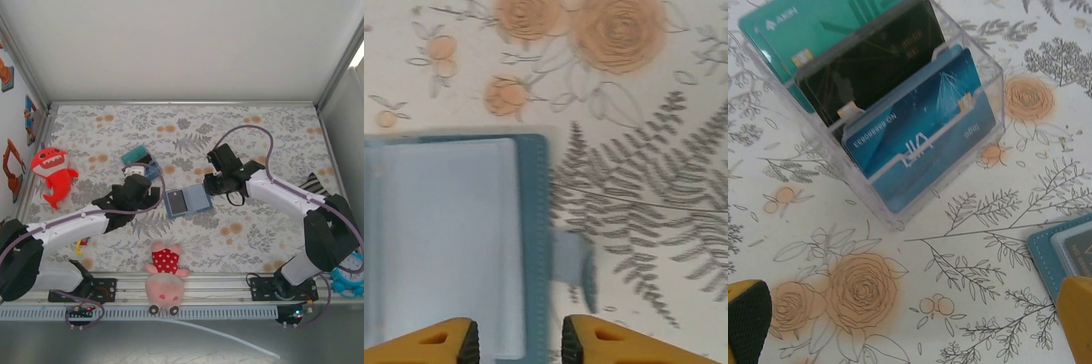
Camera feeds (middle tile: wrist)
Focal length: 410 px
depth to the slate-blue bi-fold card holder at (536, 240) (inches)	6.9
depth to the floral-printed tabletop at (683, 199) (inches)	6.9
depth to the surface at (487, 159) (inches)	6.9
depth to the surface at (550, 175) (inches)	7.2
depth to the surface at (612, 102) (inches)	7.1
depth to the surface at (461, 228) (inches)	7.0
